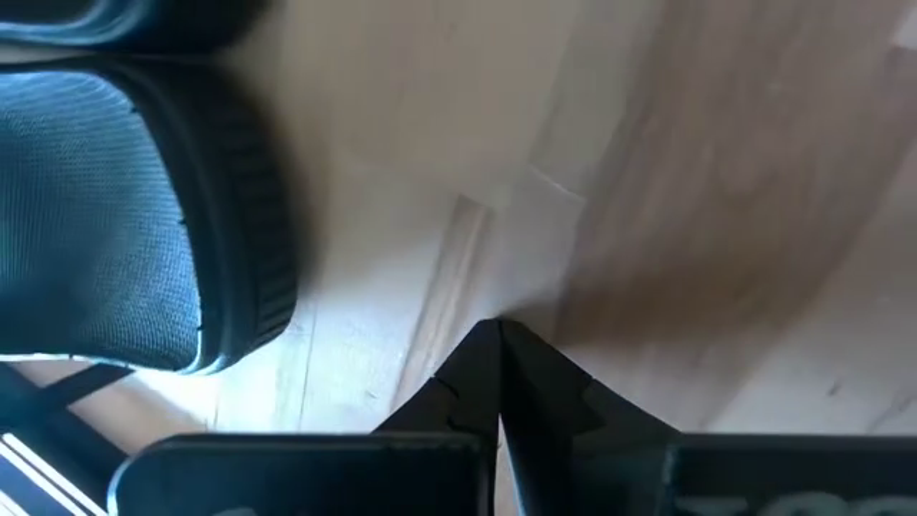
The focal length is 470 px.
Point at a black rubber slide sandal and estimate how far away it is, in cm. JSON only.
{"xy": [148, 258], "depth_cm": 11.2}
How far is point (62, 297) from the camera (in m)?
0.129
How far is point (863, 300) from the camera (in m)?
0.076
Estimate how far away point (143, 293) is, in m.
0.116
